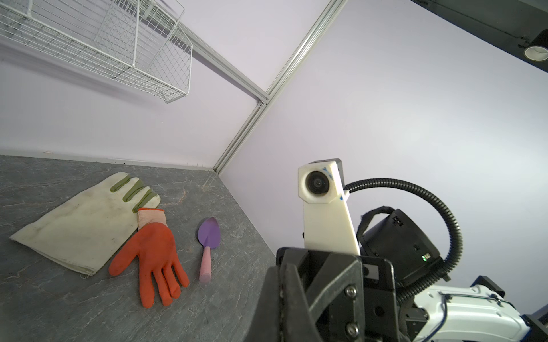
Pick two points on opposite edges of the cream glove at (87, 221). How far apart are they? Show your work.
Actual size ~ 14.5 cm
Edges: (72, 197), (109, 257)
Size in the image = sqrt((109 - 72)**2 + (257 - 197)**2) = 70 px
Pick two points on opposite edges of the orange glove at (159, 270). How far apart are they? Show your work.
Actual size ~ 14.7 cm
Edges: (128, 240), (180, 290)
Size in the image = sqrt((180 - 128)**2 + (290 - 240)**2) = 72 px
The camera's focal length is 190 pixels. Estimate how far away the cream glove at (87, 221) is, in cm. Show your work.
Distance from the camera = focal length * actual size / size in the image = 190 * 14.5 / 70 = 39.4 cm
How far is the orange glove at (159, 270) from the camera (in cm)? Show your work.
Distance from the camera = focal length * actual size / size in the image = 190 * 14.7 / 72 = 38.8 cm
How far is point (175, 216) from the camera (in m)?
0.551
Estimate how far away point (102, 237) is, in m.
0.384
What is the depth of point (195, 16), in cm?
46.3
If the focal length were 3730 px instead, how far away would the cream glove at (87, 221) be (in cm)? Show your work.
Distance from the camera = focal length * actual size / size in the image = 3730 * 14.5 / 70 = 772.6 cm
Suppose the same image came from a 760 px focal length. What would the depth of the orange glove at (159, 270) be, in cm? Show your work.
Distance from the camera = focal length * actual size / size in the image = 760 * 14.7 / 72 = 155.2 cm
